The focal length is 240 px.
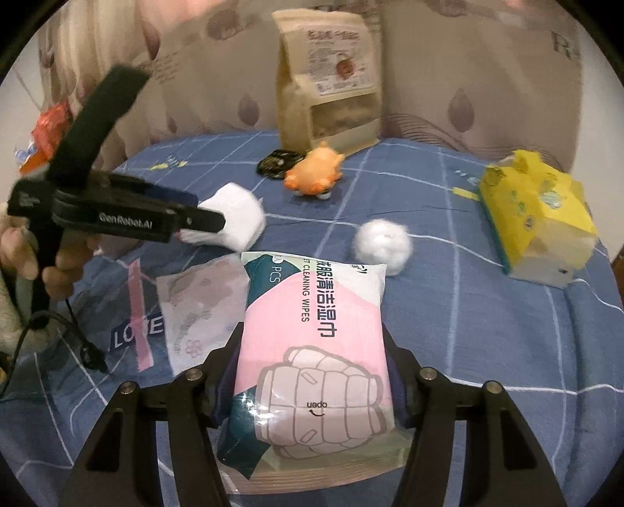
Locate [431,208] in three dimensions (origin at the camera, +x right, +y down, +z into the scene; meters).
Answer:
(0.137, -0.064, 0.244)

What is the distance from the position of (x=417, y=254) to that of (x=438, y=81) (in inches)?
13.49

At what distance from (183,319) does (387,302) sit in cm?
15.5

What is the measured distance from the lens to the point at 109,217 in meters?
0.09

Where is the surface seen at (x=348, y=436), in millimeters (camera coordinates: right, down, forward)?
(13, 59, 66)

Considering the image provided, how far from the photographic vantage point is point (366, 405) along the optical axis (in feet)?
0.24

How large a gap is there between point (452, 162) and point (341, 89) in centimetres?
21.2

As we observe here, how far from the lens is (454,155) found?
33.7 cm

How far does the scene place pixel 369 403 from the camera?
7.3 cm

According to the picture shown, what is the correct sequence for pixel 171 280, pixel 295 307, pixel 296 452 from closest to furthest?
pixel 296 452
pixel 295 307
pixel 171 280

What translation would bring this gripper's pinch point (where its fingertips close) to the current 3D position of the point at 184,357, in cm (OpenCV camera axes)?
(-9.1, 3.0, 1.6)

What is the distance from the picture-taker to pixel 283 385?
7.7 centimetres

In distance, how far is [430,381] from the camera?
0.07 m

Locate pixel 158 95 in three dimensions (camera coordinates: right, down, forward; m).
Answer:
(-0.437, -0.487, 0.455)

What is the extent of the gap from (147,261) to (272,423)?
23.8 centimetres

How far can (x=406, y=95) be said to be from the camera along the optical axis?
32.9 centimetres

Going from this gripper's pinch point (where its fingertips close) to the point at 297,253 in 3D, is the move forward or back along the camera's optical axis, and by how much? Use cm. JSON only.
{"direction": "forward", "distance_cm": 8.3}

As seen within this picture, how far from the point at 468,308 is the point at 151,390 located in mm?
208

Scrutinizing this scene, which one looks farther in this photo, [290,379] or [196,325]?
[196,325]

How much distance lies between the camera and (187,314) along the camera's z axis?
16.4 centimetres

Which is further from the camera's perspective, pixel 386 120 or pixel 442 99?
pixel 386 120

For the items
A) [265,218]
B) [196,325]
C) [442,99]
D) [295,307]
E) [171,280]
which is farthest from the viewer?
[442,99]

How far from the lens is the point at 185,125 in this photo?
1.731ft

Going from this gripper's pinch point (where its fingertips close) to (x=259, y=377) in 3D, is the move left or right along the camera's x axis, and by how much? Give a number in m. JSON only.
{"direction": "left", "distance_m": 0.020}

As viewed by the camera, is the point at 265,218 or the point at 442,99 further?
the point at 442,99

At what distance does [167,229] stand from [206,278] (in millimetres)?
74

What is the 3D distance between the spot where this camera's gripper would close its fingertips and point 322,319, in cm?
3.6
